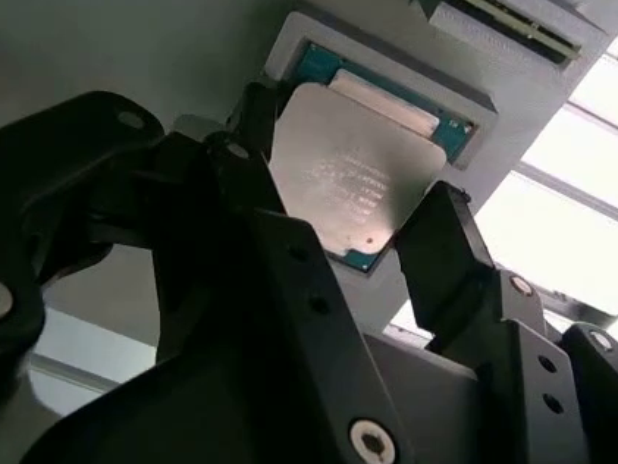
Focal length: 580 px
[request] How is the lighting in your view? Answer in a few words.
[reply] Uneven, with overexposed bright areas at the right
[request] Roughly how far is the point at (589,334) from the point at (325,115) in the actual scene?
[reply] 74 millimetres.
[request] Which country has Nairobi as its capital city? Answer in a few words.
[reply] Kenya
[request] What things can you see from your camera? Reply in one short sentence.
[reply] I can see black jointed gripper fingers, a computer processor in a grey holder, part of another grey fixture, and bright white panels in the background.
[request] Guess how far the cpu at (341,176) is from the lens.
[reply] 144 millimetres.
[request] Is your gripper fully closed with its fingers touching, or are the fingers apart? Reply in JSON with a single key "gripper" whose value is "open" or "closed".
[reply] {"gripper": "open"}
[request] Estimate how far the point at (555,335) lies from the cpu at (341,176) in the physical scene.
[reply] 61 millimetres.
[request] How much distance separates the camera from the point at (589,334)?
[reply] 112 millimetres.
